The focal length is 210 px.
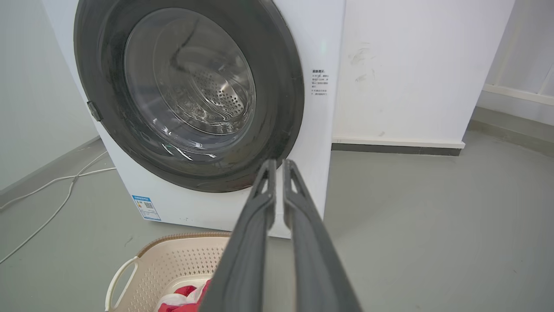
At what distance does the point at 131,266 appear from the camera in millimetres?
612

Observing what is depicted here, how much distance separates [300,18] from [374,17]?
2.096ft

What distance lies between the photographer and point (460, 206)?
0.75 meters

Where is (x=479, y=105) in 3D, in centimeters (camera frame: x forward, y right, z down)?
(125.6, 124.8, -29.7)

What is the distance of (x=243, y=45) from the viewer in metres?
0.36

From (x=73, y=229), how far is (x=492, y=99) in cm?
216.6

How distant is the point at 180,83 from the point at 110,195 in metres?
0.73

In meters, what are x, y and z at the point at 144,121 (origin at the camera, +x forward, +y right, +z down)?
(0.523, -0.314, -0.082)

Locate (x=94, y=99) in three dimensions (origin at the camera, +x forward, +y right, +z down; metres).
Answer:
(0.474, -0.401, -0.124)

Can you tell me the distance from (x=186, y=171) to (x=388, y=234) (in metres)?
0.64

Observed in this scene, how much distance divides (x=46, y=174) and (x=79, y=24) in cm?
106.7

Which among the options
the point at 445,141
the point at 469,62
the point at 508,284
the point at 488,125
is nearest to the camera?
the point at 508,284

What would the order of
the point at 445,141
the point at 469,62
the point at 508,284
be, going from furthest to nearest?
the point at 445,141, the point at 469,62, the point at 508,284

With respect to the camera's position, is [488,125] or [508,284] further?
[488,125]

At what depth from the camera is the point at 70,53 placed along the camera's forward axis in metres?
0.46

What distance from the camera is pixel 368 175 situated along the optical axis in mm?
931

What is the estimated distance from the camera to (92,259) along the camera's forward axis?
0.66 m

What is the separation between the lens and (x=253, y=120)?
444 millimetres

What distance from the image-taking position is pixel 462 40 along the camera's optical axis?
77.3 centimetres

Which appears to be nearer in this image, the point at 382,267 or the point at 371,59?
the point at 382,267

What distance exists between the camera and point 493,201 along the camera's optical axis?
752 mm

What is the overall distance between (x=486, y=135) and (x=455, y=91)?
0.51 metres

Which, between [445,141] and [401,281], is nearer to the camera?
[401,281]
